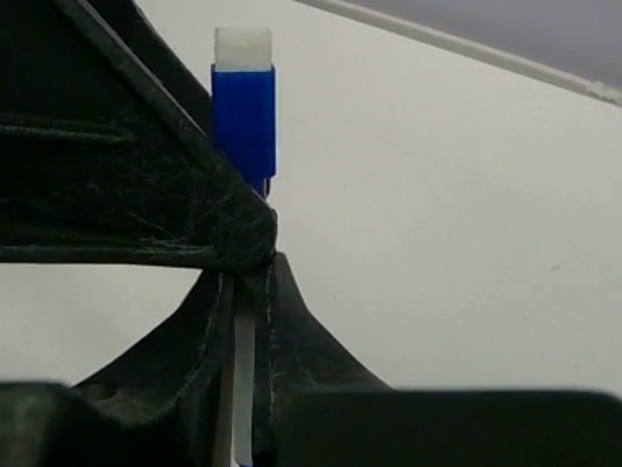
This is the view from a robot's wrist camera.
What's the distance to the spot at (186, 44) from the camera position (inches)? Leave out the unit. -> 28.1
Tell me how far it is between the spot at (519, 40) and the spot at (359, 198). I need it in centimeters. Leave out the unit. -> 23.7
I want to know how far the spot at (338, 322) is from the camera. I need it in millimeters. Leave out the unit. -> 494
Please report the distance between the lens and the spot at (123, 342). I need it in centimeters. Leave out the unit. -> 50.1
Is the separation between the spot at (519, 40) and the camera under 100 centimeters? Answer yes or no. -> yes
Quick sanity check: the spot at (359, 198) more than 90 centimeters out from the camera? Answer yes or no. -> no
